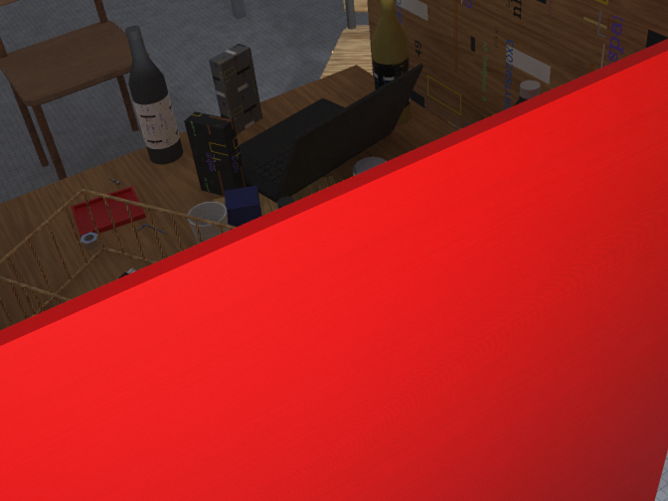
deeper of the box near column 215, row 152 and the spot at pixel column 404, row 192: the box near column 215, row 152
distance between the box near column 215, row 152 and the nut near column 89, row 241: 0.30 metres
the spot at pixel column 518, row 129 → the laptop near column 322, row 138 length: 0.67 metres
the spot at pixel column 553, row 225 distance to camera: 1.03 metres
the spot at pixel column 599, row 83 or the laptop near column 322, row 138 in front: the spot at pixel column 599, row 83
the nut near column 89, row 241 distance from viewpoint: 1.58 metres
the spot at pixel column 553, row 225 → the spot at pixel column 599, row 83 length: 0.18 metres
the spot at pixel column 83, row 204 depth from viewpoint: 1.69 metres
